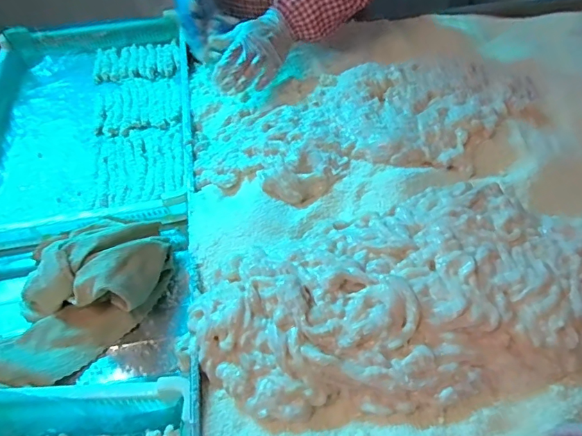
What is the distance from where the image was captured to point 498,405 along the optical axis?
0.432m

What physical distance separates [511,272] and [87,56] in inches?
40.16

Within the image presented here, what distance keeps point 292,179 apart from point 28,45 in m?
0.808

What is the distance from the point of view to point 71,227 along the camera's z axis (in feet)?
2.325

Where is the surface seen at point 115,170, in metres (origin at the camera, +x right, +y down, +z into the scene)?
(-0.302, -0.081, 0.816)

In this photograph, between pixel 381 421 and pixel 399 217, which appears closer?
pixel 381 421

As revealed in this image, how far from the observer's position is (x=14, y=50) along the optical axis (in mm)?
1054

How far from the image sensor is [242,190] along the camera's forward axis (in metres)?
0.660

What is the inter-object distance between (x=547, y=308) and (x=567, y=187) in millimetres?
267

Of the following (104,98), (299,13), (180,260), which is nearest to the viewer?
(180,260)

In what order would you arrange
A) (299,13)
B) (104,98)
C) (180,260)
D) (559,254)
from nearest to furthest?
(559,254) → (180,260) → (299,13) → (104,98)

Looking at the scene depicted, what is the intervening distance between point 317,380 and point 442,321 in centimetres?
14.0

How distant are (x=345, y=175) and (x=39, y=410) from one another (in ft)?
1.532

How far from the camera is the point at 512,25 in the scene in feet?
3.210

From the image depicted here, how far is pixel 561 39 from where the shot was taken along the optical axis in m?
0.897

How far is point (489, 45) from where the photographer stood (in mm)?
958

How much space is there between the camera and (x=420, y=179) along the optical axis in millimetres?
604

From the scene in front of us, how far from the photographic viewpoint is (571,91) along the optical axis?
740 mm

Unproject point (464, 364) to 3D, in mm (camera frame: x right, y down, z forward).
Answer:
(174, 147, 439)

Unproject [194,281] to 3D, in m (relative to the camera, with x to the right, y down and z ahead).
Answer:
(-0.119, 0.080, 0.573)

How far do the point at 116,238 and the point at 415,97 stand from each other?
1.591 ft

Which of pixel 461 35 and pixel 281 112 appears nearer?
pixel 281 112

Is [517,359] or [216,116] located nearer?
[517,359]
